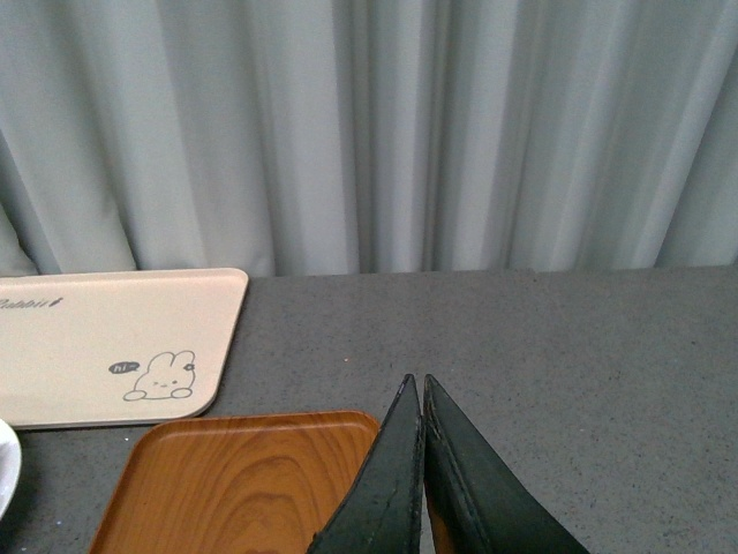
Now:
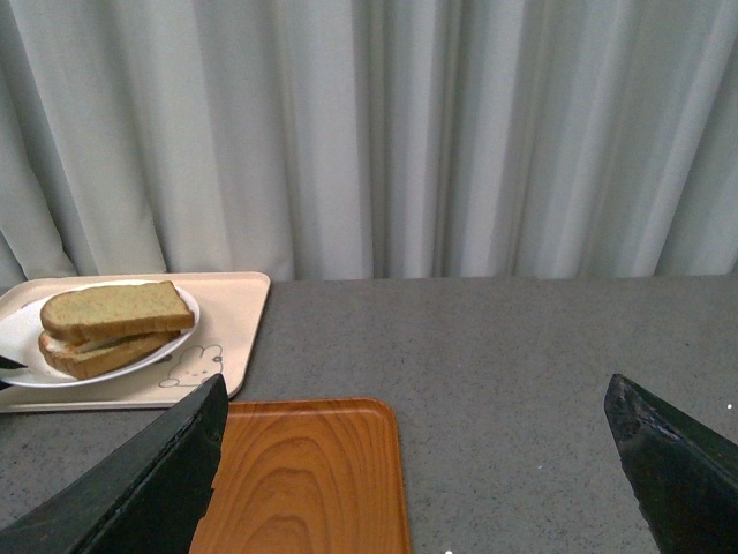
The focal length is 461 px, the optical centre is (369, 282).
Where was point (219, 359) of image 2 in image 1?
[191, 367]
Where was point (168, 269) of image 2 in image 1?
[137, 265]
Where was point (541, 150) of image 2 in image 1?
[538, 135]
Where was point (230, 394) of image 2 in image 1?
[201, 408]
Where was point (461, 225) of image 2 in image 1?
[453, 216]
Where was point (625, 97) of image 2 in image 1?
[629, 76]
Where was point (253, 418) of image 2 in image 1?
[227, 435]
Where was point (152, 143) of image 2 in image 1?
[114, 129]
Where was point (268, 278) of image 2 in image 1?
[245, 275]
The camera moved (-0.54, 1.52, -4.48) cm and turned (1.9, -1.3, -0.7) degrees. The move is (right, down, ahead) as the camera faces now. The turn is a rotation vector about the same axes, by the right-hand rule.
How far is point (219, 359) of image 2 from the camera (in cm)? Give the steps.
In image 1: (191, 367)
Lens distortion: small
Corrected for the turn = (191, 367) rotated by (-1.9, 1.3, 0.7) degrees = (201, 380)
Disparity in y = 380 - 359 = 21 px
Pixels from centre = 380 - 282 = 98 px
Depth = (focal length · move down - pixels from centre · move ahead) / disparity = (461 · 1.52 - 98 · (-4.48)) / 21 = (700.72 - (-439.04)) / 21 = 1139.76 / 21 = 54.3 cm
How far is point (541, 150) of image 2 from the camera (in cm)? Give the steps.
In image 1: (538, 135)
Lens distortion: small
Corrected for the turn = (538, 135) rotated by (-1.9, 1.3, 0.7) degrees = (550, 153)
Disparity in x = 550 - 541 = 9 px, too small to triangulate
Estimated depth ≈ 65.8 cm
